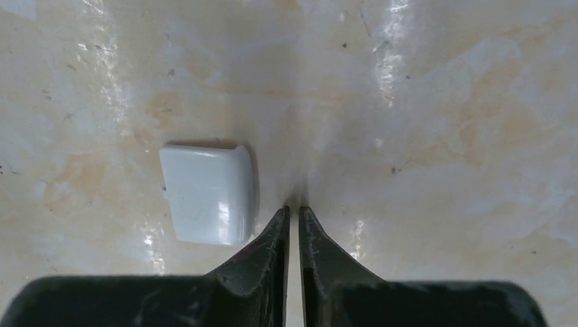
- What's the depth of pixel [99, 14] in this frame?
- About 0.110 meters
- What's the depth of pixel [426, 229] in this frame?
- About 0.154 meters
- What's the depth of pixel [386, 1] in this frame?
- About 0.107 meters
- What's the depth of pixel [111, 199] in this frame?
- About 0.148 meters
- What's the depth of pixel [527, 235] in this frame?
- About 0.156 meters
- What's the depth of pixel [48, 233] in this frame?
- About 0.158 meters
- what's the real distance pixel [386, 1] to pixel [99, 14]
- About 0.094 meters
- How far does pixel [515, 166] lie from the point of view of this shot?
- About 0.137 meters
